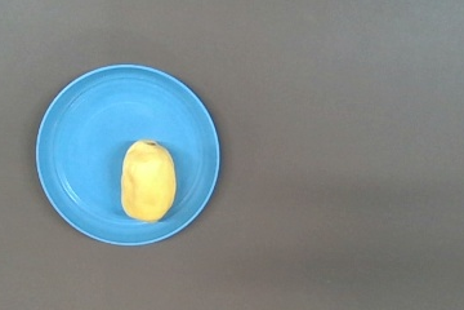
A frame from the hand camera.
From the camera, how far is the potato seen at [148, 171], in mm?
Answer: 515 millimeters
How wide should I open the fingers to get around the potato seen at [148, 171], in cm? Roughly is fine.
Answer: 6 centimeters
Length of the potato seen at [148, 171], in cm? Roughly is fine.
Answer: 9 centimeters
